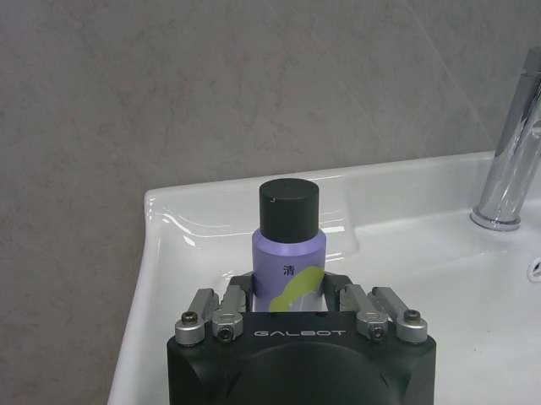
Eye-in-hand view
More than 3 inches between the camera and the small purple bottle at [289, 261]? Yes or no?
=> Yes
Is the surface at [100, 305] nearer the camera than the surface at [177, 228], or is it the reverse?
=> The surface at [177, 228]
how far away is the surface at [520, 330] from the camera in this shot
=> 14.3 inches
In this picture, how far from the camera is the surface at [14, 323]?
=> 14.7 inches
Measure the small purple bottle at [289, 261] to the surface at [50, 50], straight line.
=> 11.1 inches
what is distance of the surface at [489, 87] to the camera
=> 15.8 inches
